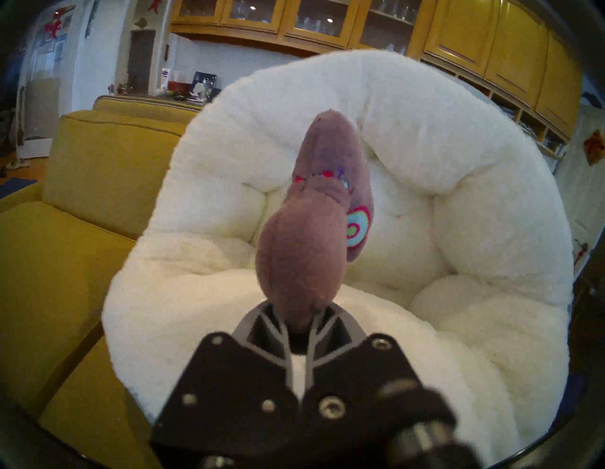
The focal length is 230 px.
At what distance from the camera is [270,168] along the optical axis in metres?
0.350

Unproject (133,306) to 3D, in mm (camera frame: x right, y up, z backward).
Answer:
(-142, -64, -180)

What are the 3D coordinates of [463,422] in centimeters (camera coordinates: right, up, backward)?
(9.2, -10.6, -9.9)

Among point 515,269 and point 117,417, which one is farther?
point 117,417

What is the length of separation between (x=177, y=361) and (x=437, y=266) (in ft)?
1.018

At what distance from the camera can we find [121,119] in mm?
549

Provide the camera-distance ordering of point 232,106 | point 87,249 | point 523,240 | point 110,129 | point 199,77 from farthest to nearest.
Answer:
point 199,77 → point 110,129 → point 87,249 → point 232,106 → point 523,240

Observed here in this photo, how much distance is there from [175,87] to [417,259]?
2.024 meters

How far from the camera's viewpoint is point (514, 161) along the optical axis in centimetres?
16.0

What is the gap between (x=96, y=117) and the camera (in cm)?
55.5

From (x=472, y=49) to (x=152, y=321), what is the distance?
1.913m

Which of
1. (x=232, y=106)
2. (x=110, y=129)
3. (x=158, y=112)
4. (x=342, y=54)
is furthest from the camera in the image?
(x=158, y=112)

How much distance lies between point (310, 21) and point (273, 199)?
1540 millimetres

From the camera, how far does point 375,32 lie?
1221mm

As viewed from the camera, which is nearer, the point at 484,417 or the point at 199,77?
the point at 484,417

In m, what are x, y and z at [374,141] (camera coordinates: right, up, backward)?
(0.087, 0.103, -0.253)

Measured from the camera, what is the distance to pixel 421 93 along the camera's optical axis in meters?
0.188

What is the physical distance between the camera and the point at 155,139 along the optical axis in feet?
1.662

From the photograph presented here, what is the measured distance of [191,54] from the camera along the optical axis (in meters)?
1.665

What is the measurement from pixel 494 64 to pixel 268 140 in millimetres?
1737

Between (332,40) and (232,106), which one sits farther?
(332,40)

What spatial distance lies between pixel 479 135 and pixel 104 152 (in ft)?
2.416

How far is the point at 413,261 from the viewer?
0.316 m
